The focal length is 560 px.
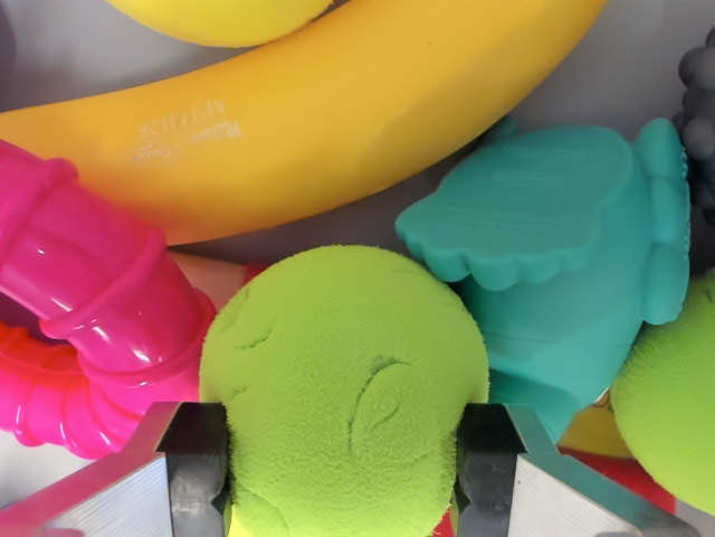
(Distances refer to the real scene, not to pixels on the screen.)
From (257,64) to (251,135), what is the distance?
0.014 metres

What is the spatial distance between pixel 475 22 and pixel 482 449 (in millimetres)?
77

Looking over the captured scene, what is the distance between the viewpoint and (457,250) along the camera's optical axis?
0.339 feet

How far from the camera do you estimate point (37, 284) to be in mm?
94

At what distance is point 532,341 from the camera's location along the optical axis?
0.115 m

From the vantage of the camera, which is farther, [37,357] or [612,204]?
[37,357]

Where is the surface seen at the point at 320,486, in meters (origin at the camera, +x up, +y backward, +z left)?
(-0.037, -0.096, 0.008)

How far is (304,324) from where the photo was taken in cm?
10.3

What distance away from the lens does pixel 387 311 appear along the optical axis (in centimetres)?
10.5

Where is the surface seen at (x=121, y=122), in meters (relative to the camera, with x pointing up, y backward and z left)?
(0.029, -0.111, 0.048)

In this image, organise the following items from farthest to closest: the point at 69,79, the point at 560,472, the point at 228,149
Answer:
1. the point at 69,79
2. the point at 228,149
3. the point at 560,472

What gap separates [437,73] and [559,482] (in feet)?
0.246

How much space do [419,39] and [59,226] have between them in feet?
0.236

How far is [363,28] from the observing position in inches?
4.24

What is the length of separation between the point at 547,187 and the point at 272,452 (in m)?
0.072

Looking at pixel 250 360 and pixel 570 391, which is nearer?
pixel 250 360

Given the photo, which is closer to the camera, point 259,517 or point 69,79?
point 259,517

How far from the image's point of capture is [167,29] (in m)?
0.107

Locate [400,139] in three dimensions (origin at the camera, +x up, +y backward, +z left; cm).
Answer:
(2.6, -11.4, -0.7)

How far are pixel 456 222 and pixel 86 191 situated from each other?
0.067 m

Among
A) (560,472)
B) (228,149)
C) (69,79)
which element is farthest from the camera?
(69,79)

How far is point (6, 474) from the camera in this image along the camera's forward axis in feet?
0.586

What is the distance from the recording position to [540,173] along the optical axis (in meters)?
0.115
